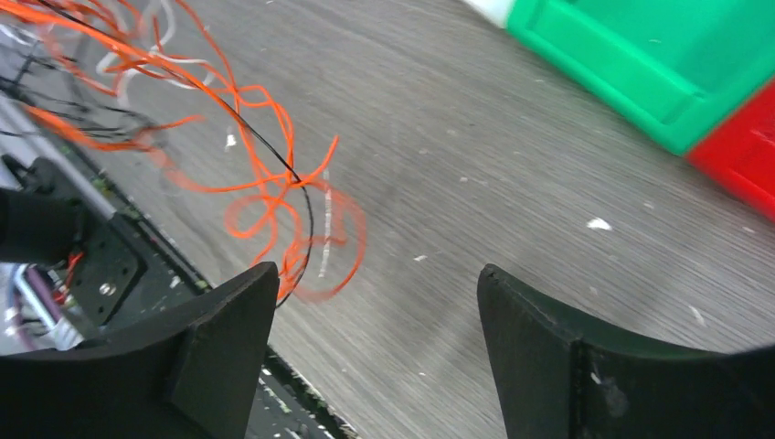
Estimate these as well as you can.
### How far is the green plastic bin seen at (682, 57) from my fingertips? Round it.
Around 9 in.

